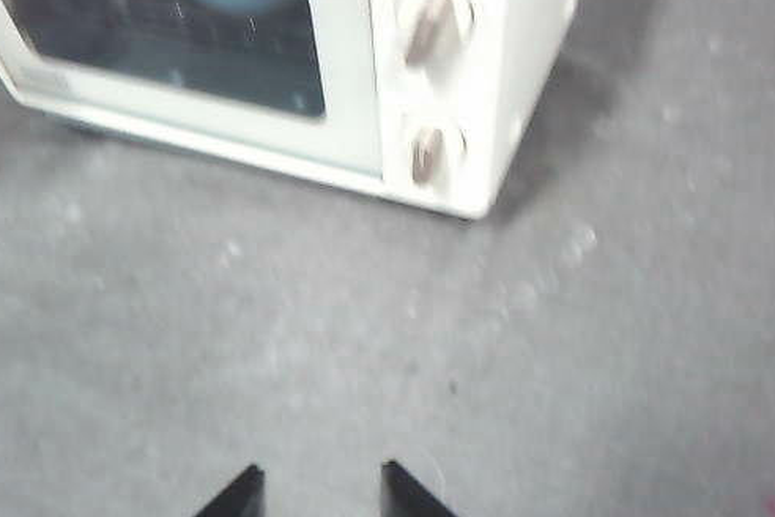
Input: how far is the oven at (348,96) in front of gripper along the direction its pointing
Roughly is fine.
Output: 30 cm
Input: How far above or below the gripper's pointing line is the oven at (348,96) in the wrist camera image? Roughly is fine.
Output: up by 4 cm
